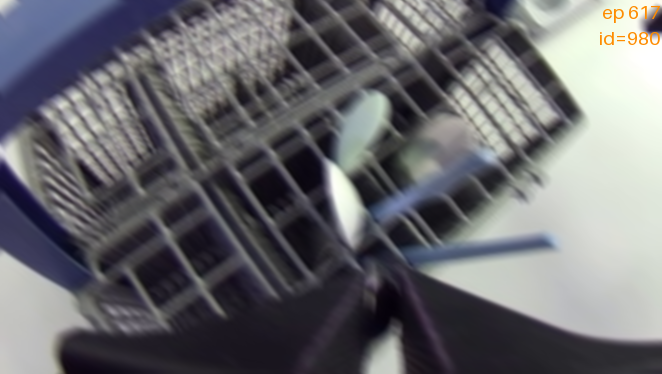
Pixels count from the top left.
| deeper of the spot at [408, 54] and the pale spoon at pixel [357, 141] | the spot at [408, 54] |
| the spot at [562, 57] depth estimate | 36 centimetres |
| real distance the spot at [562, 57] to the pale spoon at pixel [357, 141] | 33 centimetres |
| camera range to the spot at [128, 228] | 12 centimetres |
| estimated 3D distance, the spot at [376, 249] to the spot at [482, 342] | 9 centimetres |
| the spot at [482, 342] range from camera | 5 centimetres |
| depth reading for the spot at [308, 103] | 16 centimetres |
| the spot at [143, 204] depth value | 13 centimetres |
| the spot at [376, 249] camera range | 14 centimetres |
